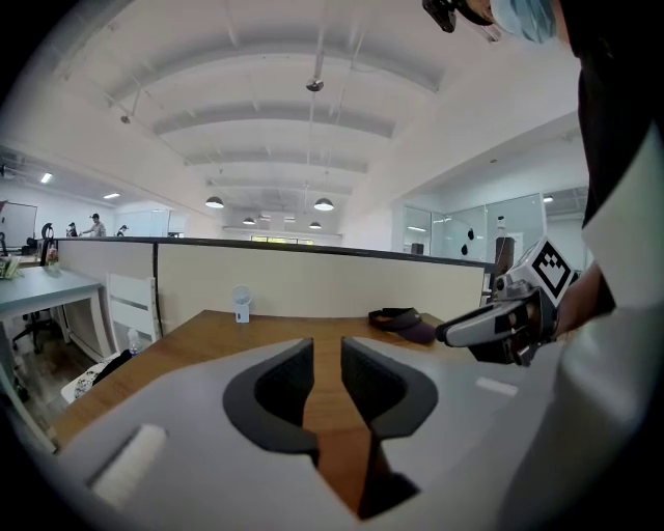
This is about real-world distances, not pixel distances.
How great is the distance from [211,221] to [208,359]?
6427mm

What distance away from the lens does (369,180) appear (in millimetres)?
4138

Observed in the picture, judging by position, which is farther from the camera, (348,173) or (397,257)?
(348,173)

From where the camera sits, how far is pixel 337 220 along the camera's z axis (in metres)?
6.064

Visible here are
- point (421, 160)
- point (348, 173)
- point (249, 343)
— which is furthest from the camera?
point (348, 173)

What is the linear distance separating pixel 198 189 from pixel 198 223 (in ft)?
3.694

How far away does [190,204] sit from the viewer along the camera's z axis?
3.667m

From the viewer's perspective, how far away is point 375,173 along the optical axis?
3791 millimetres

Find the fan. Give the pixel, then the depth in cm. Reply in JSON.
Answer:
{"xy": [242, 304], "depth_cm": 46.9}

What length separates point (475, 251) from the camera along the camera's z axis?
288.6 cm

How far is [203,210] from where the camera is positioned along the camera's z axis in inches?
171.82

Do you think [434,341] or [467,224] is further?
[467,224]

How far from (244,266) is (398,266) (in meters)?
0.636

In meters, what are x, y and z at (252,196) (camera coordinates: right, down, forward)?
(-2.909, -2.514, 5.273)

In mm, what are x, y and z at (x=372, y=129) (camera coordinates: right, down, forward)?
(926, -2894, 2688)

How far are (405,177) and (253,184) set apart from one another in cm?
451.9

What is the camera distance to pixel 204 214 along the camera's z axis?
4482 mm

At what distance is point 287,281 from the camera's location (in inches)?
22.62
